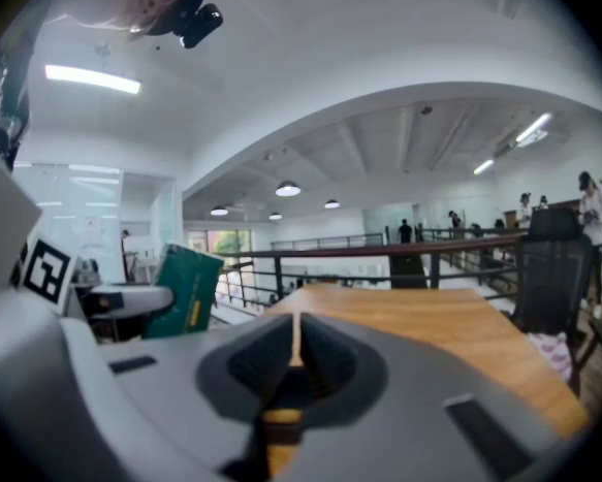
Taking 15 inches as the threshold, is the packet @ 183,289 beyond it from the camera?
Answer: No.
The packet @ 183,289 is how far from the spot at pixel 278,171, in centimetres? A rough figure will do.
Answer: 561 centimetres.
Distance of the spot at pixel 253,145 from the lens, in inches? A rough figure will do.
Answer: 57 inches.
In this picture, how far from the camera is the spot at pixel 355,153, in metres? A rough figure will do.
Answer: 4.27 metres.
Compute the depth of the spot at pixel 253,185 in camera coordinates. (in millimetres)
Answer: 6017 millimetres.
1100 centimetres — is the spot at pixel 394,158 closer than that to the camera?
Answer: Yes.
